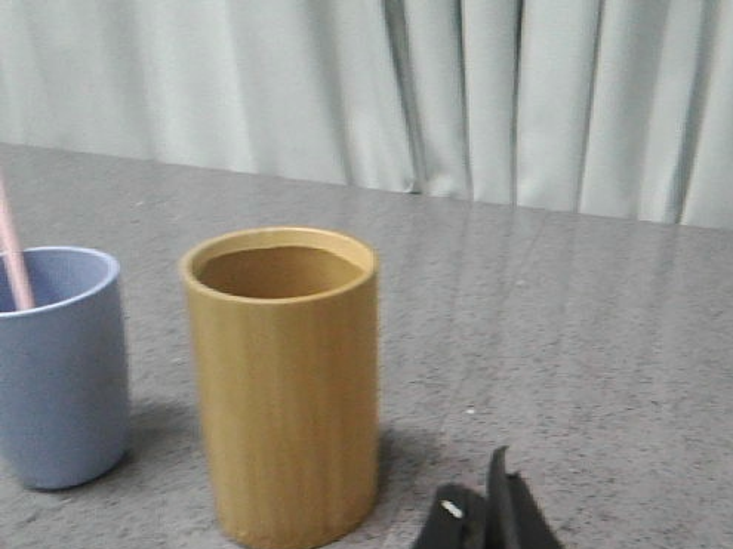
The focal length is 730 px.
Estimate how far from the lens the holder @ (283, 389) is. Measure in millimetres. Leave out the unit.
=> 299
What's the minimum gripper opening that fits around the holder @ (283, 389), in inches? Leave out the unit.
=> 3.0
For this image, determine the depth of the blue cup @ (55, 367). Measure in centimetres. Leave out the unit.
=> 33.3
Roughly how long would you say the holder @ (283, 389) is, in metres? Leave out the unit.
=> 0.151
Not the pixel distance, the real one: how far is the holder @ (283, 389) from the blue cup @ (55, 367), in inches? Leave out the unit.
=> 4.6
